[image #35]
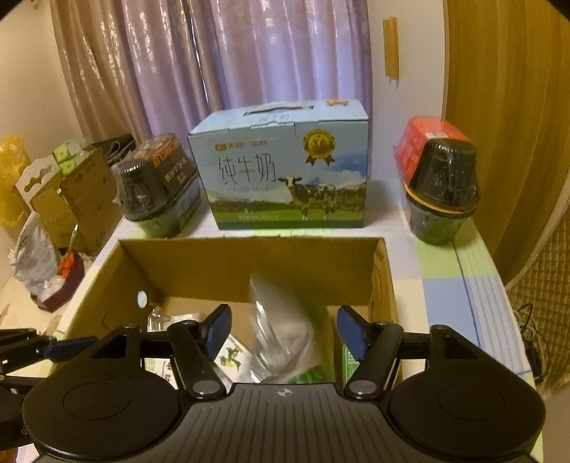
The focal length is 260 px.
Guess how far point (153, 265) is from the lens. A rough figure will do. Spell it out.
three hundred forty-three millimetres

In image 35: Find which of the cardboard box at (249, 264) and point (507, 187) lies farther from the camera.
point (507, 187)

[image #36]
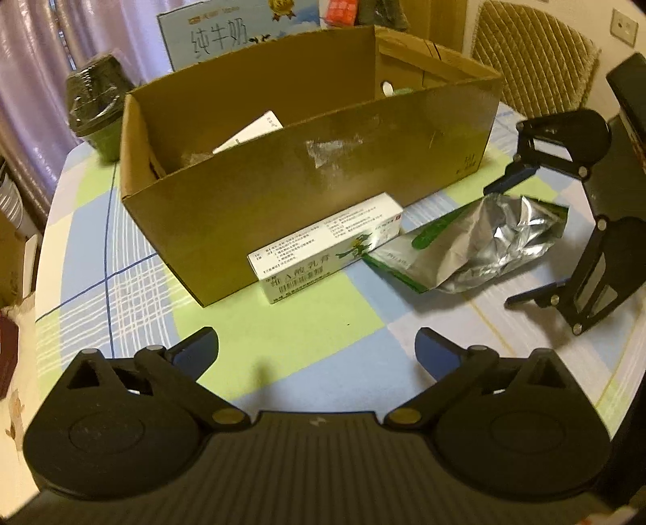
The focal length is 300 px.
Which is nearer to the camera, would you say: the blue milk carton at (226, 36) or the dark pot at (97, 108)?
the dark pot

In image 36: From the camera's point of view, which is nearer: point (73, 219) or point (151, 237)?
point (151, 237)

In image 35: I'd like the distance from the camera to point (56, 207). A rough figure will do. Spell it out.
eight hundred thirty-seven millimetres

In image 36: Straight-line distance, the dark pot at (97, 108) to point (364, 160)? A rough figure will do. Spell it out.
three hundred ninety-three millimetres

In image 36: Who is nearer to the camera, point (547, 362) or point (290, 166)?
point (547, 362)

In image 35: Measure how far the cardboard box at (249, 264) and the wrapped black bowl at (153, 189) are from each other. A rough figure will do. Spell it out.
two hundred fifty-two millimetres

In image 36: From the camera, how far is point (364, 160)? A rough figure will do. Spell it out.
two hundred seven millimetres

